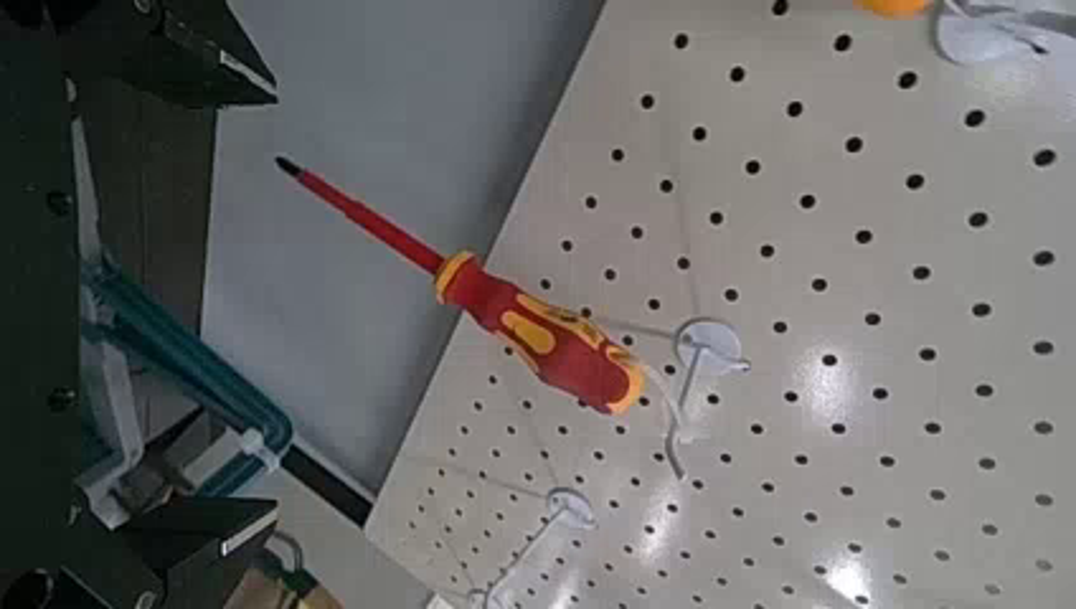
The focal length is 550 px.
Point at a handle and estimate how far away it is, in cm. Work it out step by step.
Pixel: (577, 361)
Endpoints: (438, 277), (640, 394)
Span in pixels = sqrt((640 - 438)**2 + (394 - 277)**2) = 233 px
Actual span ~ 9.9 cm
Distance = focal length * actual span / span in pixels = 550 * 9.9 / 233 = 23.4 cm
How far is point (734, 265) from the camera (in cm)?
27.3
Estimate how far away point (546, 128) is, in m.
0.315
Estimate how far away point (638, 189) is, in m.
0.278
